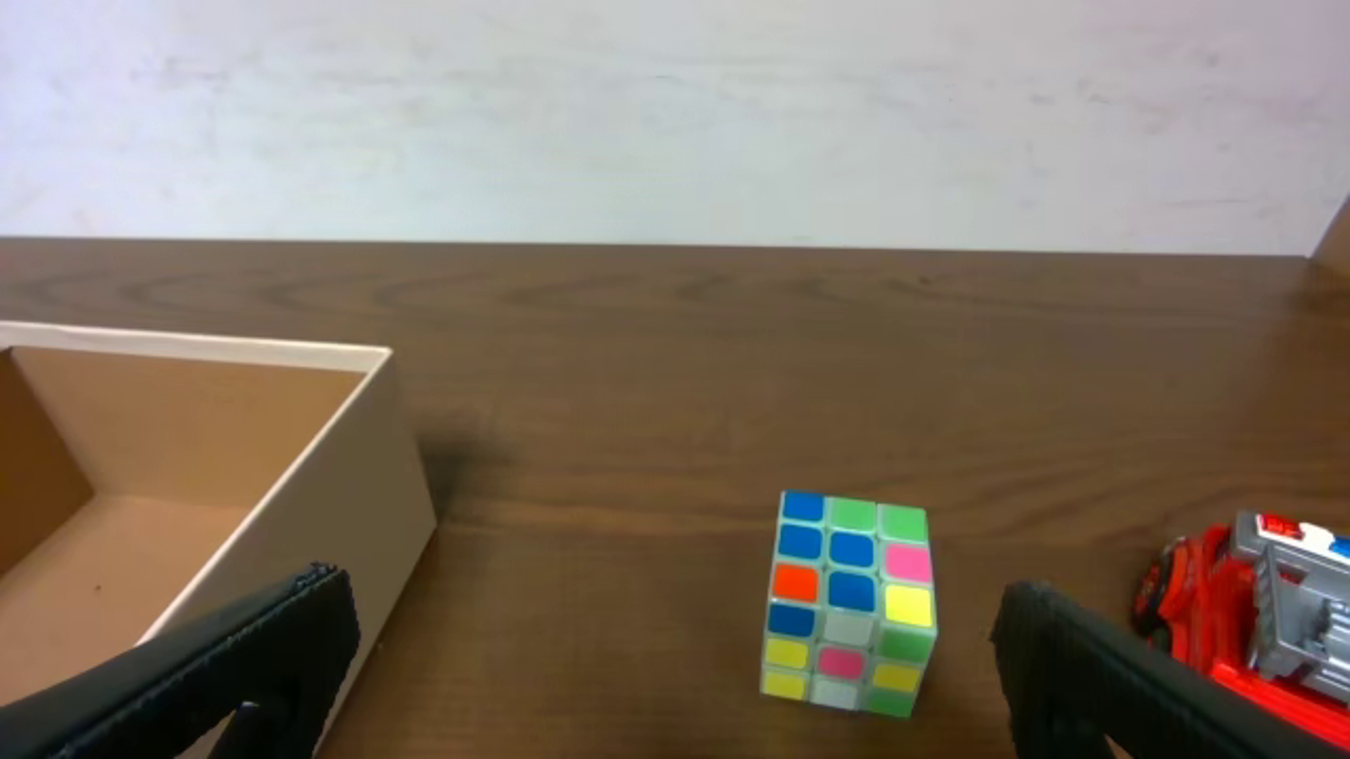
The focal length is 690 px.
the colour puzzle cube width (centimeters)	6
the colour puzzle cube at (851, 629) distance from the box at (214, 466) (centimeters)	29
